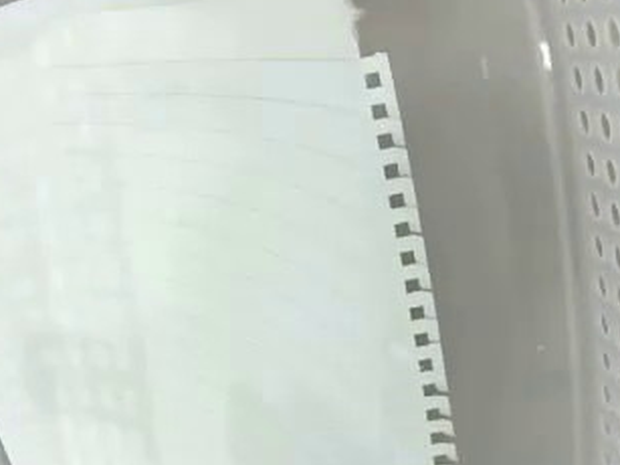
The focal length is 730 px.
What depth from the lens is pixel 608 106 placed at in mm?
180

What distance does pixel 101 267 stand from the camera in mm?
203

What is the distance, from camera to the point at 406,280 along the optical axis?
212mm

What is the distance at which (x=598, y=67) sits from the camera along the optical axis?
179 millimetres

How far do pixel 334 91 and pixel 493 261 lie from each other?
0.223 feet

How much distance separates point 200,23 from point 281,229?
0.061 m

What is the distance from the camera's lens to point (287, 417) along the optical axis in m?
0.215

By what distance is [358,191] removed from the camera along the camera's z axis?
205 millimetres

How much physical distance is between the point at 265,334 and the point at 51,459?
3.16 inches

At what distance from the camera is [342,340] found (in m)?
0.213

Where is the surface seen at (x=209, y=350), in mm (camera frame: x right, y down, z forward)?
(-29, 34, 211)

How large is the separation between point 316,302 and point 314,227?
2.2cm

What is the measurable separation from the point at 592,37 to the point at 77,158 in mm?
142

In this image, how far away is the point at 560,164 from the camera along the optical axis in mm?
208

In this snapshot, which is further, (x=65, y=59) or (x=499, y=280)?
(x=499, y=280)

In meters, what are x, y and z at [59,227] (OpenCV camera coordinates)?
(-0.070, -0.002, 0.199)

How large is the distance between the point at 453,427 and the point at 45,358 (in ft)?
0.421

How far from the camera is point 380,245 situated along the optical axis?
8.22 inches

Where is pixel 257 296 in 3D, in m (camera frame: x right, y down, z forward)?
(-0.015, 0.018, 0.209)

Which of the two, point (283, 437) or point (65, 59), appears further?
point (283, 437)

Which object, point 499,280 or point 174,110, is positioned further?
point 499,280
